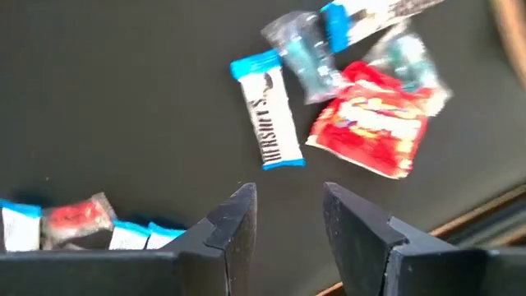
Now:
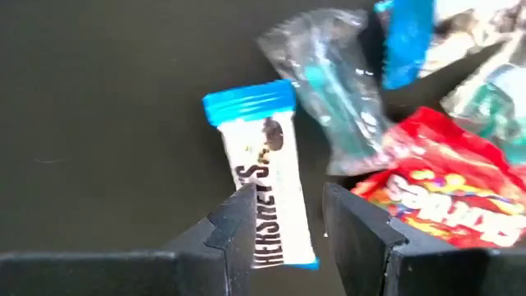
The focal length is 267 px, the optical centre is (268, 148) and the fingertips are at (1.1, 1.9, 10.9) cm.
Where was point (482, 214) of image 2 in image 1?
[392, 120]
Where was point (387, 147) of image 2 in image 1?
[336, 85]
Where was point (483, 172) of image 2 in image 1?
[391, 96]
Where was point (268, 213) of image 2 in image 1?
[268, 127]
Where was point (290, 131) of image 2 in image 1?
[280, 78]
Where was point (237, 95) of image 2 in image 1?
[249, 60]
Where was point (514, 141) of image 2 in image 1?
[409, 77]
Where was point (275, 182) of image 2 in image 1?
[271, 107]
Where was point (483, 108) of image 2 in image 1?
[388, 59]
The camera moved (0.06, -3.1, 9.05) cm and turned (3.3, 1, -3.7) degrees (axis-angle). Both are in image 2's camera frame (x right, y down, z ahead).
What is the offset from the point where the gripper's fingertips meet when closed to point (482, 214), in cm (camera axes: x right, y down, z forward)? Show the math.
Match in image 1: (392, 120)
Lens distortion: small
Without the rotation = (392, 120) rotated by (-3.3, -1, 3.7) degrees = (387, 143)
Disparity in x = 387 - 482 = -95 px
Pixels from centre = 387 - 268 = 119 px
Depth = (focal length * move right - pixels from centre * move ahead) / disparity = (267 * 0.06 - 119 * 9.05) / (-95) = (16.02 - 1076.95) / (-95) = -1060.93 / (-95) = 11.2 cm
Right of the camera = (x - centre x) * depth / focal length = (482 - 268) * 11.2 / 267 = 9.0 cm
Down from the camera = (y - centre y) * depth / focal length = (214 - 148) * 11.2 / 267 = 2.8 cm
From the fingertips = (right, down, depth) - fingertips = (9.0, 2.8, 11.2) - (1.1, 1.9, 10.9) = (7.9, 0.9, 0.3) cm
Between the fingers? no
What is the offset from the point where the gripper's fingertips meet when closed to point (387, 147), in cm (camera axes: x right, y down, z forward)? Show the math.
Match in image 1: (336, 85)
Lens distortion: small
Without the rotation = (336, 85) rotated by (-3.3, -1, 3.7) degrees = (334, 106)
Disparity in x = 334 - 387 = -53 px
Pixels from centre = 334 - 268 = 66 px
Depth = (focal length * move right - pixels from centre * move ahead) / disparity = (267 * 0.06 - 66 * 9.05) / (-53) = (16.02 - 597.3) / (-53) = -581.28 / (-53) = 11.0 cm
Right of the camera = (x - centre x) * depth / focal length = (387 - 268) * 11.0 / 267 = 4.9 cm
Down from the camera = (y - centre y) * depth / focal length = (147 - 148) * 11.0 / 267 = 0.0 cm
From the fingertips = (right, down, depth) - fingertips = (4.9, 0.0, 11.0) - (1.1, 1.9, 10.9) = (3.8, -1.9, 0.1) cm
Between the fingers? maybe
